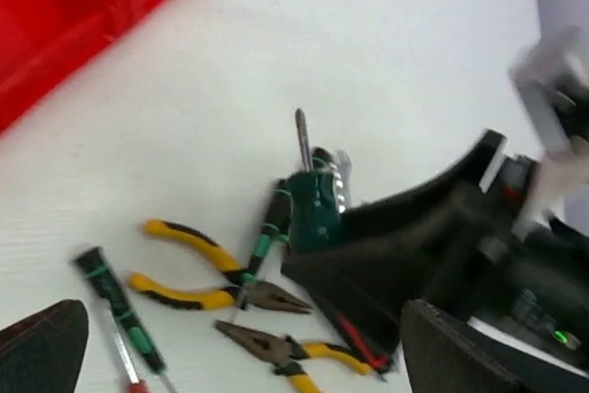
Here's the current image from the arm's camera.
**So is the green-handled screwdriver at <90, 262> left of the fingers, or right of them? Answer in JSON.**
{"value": "left"}

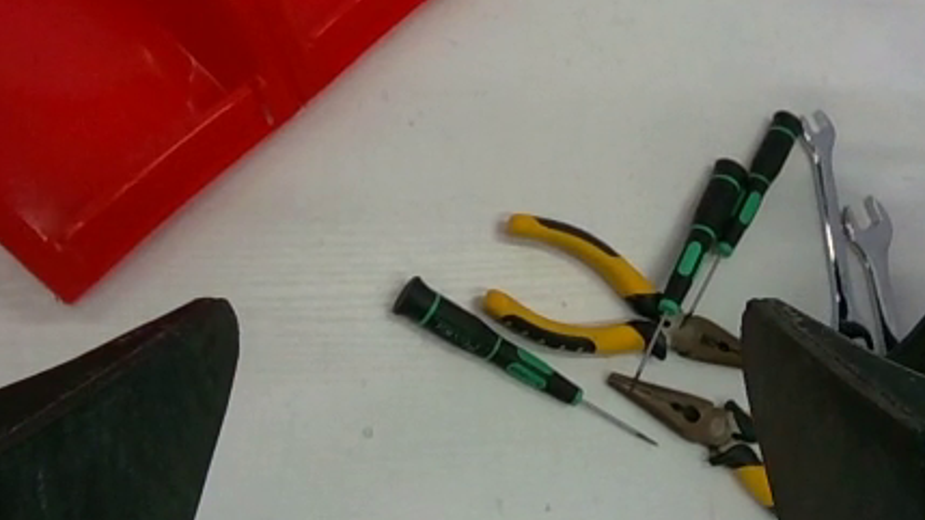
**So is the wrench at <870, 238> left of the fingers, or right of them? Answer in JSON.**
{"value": "right"}

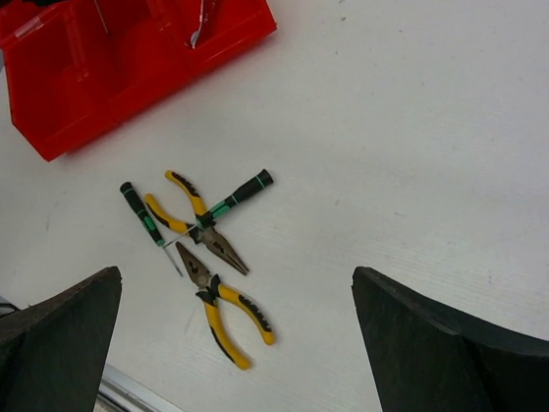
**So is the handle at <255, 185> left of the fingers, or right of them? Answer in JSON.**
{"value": "right"}

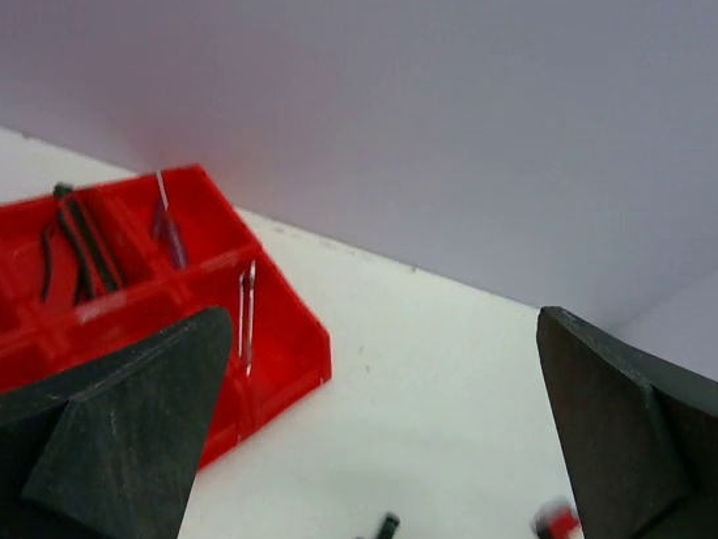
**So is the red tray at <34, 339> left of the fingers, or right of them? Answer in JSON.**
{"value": "left"}

